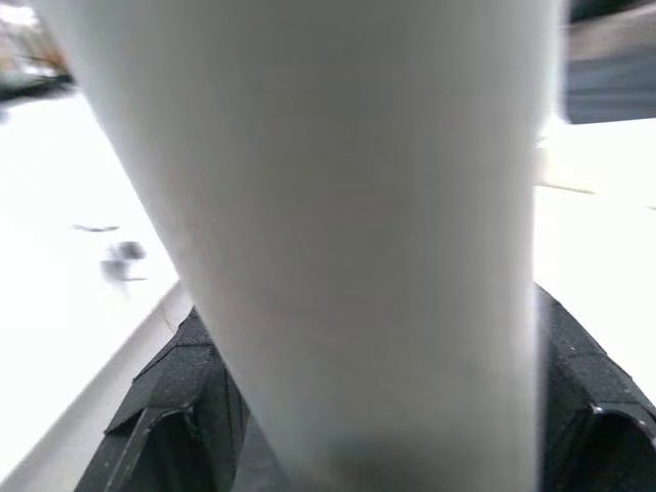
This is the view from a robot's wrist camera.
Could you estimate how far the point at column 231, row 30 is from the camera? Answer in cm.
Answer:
Around 4.0 cm.
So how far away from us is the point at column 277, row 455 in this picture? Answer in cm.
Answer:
Close to 6.5 cm.
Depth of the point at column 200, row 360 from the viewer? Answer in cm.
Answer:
Looks like 6.5 cm.
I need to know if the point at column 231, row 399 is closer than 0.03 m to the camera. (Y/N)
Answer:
N
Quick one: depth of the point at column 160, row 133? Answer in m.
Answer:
0.049 m.
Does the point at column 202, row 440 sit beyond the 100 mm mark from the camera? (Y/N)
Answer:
N
